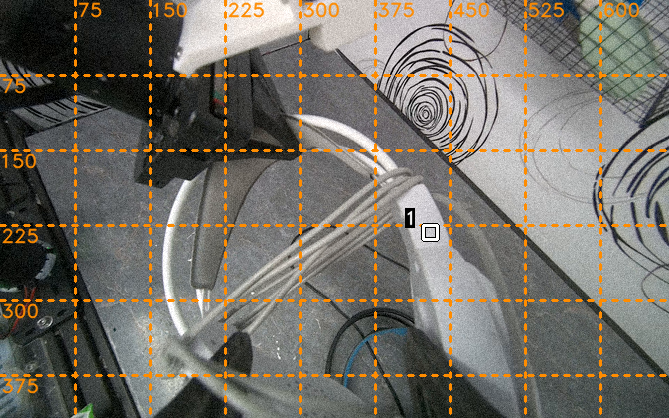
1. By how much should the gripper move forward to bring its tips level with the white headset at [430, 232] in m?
0.038 m
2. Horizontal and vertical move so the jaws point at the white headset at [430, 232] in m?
0.054 m to the right and 0.024 m up
